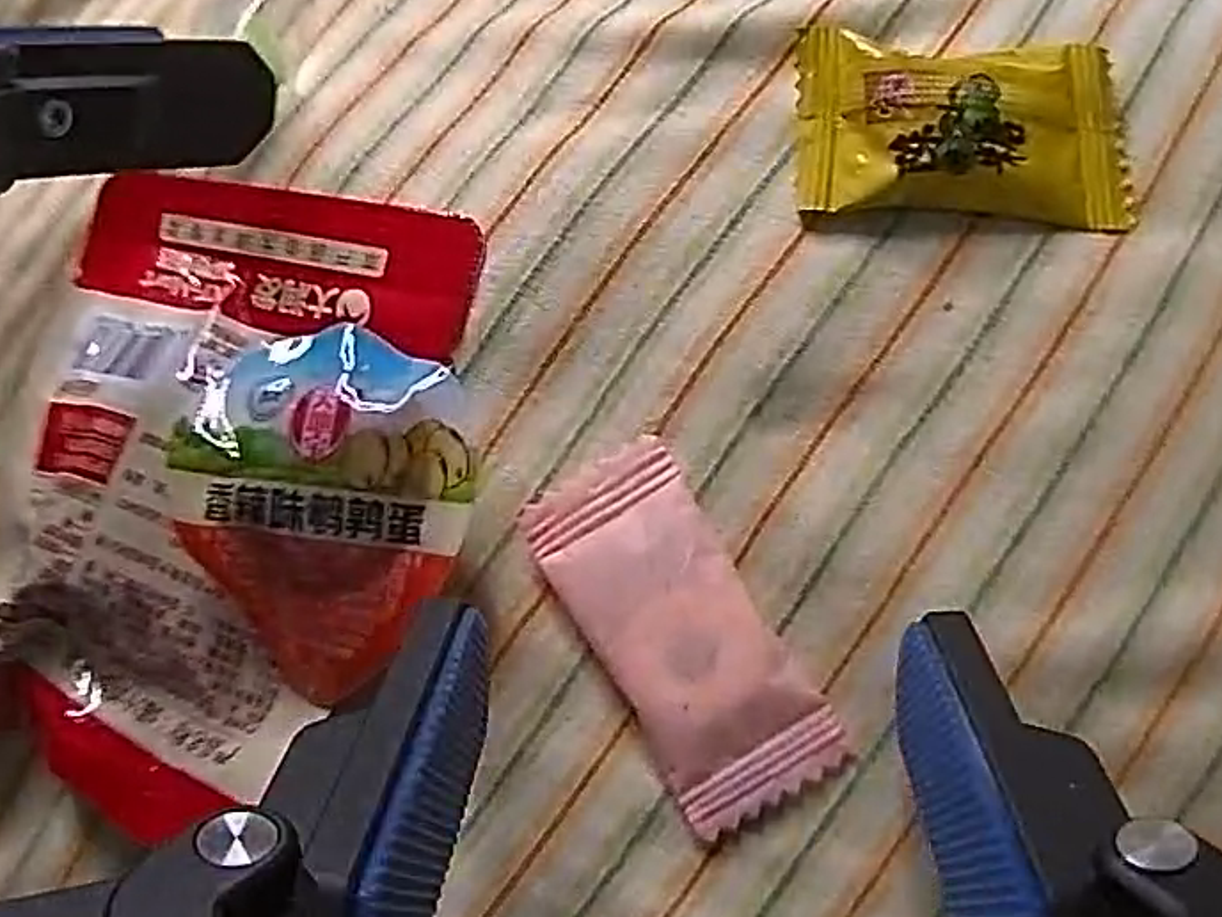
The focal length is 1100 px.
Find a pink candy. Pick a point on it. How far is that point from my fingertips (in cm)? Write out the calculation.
Where the fingertips would meet: pixel (690, 655), depth ~ 12.9 cm
Pink candy: pixel (682, 633), depth ~ 13.6 cm
Ahead = object depth - fingertip depth = 13.6 - 12.9 = 0.7 cm
Right of the fingertips ~ -0.1 cm
Down from the fingertips ~ -0.1 cm
Straight-line distance = sqrt(ahead**2 + right**2 + down**2) = sqrt(0.7**2 + (-0.1)**2 + (-0.1)**2) = 0.7 cm
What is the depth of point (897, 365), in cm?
14.3
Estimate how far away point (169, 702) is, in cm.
13.7
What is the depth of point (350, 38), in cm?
17.8
